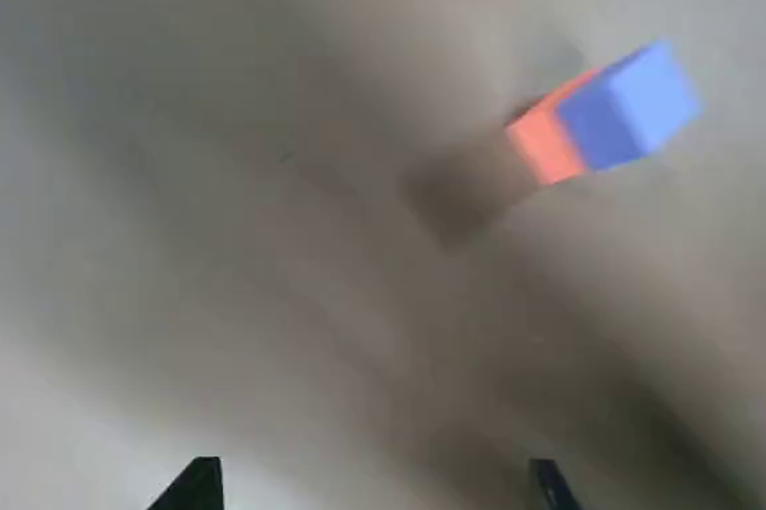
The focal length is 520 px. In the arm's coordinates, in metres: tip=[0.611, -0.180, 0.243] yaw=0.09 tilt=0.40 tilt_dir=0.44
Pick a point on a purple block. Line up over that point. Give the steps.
Purple block: pixel (627, 111)
Spot straight below the gripper: (279, 368)
Error right in the picture: about 0.215 m
Error up in the picture: about 0.178 m
Picture right, in the arm's axes = (cos(yaw), sin(yaw)) = (cos(0.09), sin(0.09)) = (0.996, 0.090)
Picture up, in the arm's axes = (-sin(yaw), cos(yaw)) = (-0.090, 0.996)
Move = error right * picture right + error up * picture up = 0.215 * (0.996, 0.090) + 0.178 * (-0.090, 0.996) = (0.198, 0.197) m
Goal = tip + move = (0.611, -0.180) + (0.198, 0.197) = (0.809, 0.017) m
Distance to move = sqrt(0.198^2 + 0.197^2) = 0.279 m
Lined up before moving (within 0.02 m)? 0.279 >= 0.02, so no
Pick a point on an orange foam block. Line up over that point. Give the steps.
Orange foam block: pixel (539, 136)
Spot straight below the gripper: (279, 368)
Error right in the picture: about 0.207 m
Error up in the picture: about 0.186 m
Picture right, in the arm's axes = (cos(yaw), sin(yaw)) = (cos(0.09), sin(0.09)) = (0.996, 0.090)
Picture up, in the arm's axes = (-sin(yaw), cos(yaw)) = (-0.090, 0.996)
Move = error right * picture right + error up * picture up = 0.207 * (0.996, 0.090) + 0.186 * (-0.090, 0.996) = (0.189, 0.204) m
Goal = tip + move = (0.611, -0.180) + (0.189, 0.204) = (0.800, 0.024) m
Distance to move = sqrt(0.189^2 + 0.204^2) = 0.278 m
Lined up before moving (within 0.02 m)? 0.278 >= 0.02, so no
